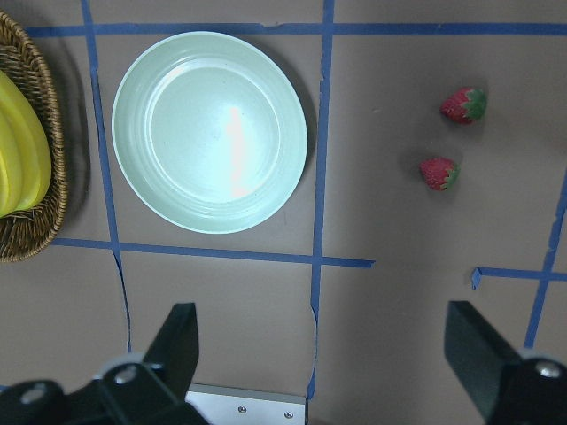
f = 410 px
Lining my fingers up with the strawberry seen at (x=439, y=172) takes a sideways move of 4.8 inches to the right.
Centering the claw on the plate seen at (x=209, y=133) means moving it 3.9 inches to the left and 2.4 inches up.
